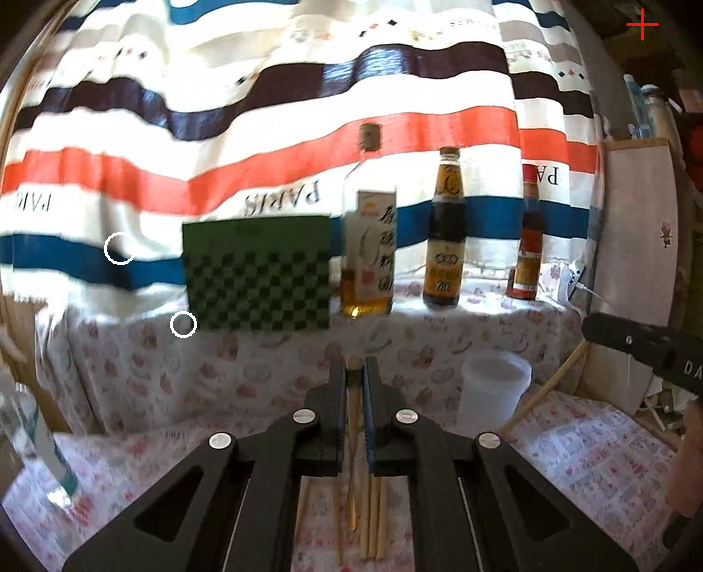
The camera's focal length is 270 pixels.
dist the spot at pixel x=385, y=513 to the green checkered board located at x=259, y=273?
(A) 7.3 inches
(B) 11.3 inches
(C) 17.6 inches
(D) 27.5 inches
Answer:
B
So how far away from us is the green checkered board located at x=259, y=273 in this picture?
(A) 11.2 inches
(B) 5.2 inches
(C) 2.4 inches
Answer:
A
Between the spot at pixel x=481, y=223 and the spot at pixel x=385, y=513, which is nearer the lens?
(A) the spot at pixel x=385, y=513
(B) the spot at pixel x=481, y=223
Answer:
A
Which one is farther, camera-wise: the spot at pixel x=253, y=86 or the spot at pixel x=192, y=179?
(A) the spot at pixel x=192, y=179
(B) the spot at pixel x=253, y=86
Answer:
A
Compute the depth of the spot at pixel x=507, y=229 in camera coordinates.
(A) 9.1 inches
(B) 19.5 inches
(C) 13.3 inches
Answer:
C
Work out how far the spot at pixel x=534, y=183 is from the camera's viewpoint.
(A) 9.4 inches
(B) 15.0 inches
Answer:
B
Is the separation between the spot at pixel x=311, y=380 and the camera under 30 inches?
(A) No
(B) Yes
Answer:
B
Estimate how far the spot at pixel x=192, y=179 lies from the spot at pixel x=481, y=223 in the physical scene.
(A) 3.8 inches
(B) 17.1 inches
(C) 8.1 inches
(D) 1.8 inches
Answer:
B
